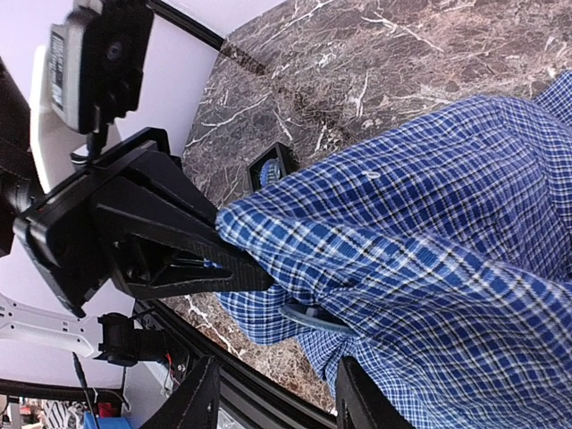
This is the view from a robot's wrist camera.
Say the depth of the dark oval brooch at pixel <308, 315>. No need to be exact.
The depth is 12 cm.
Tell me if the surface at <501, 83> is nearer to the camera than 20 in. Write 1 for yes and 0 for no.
1
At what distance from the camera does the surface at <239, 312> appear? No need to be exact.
15 cm, roughly.
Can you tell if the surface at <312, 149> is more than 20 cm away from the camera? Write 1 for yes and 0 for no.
1
